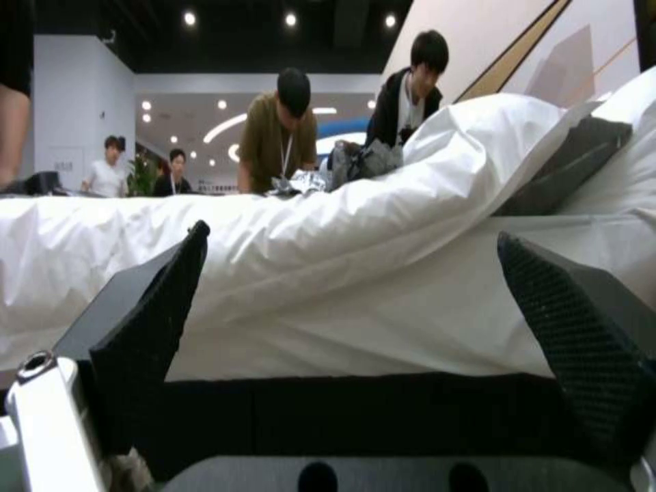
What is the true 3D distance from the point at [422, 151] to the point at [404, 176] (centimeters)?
Roughly 22.4cm in a straight line.
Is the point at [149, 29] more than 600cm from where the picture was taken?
no
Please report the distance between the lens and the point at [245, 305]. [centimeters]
Roughly 48.7cm from the viewpoint.
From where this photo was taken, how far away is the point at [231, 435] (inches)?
Around 21.8in.
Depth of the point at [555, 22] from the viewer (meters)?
The depth is 1.070m.
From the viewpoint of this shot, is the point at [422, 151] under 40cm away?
no
